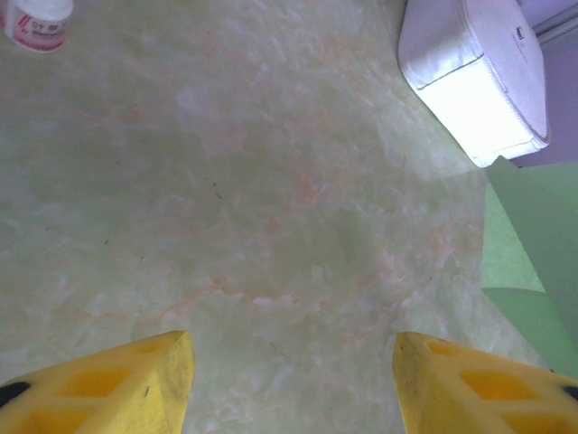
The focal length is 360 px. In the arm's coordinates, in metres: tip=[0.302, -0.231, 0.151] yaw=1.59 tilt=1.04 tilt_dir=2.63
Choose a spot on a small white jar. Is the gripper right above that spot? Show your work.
Small white jar: at (34, 23)
Where the gripper would land: (132, 329)
Offset right in the picture ≈ -0.077 m
Offset up in the picture ≈ 0.140 m
Picture right, in the arm's axes = (cos(yaw), sin(yaw)) = (cos(1.59), sin(1.59)) = (-0.019, 1.000)
Picture up, in the arm's axes = (-sin(yaw), cos(yaw)) = (-1.000, -0.019)
Move = offset right * picture right + offset up * picture up = -0.077 * (-0.019, 1.000) + 0.140 * (-1.000, -0.019) = (-0.139, -0.080) m
Goal = tip + move = (0.302, -0.231) + (-0.139, -0.080) = (0.163, -0.311) m
Length of the move = sqrt((-0.139)^2 + (-0.080)^2) = 0.160 m
Lined up (within 0.02 m)? 0.160 >= 0.02, so no
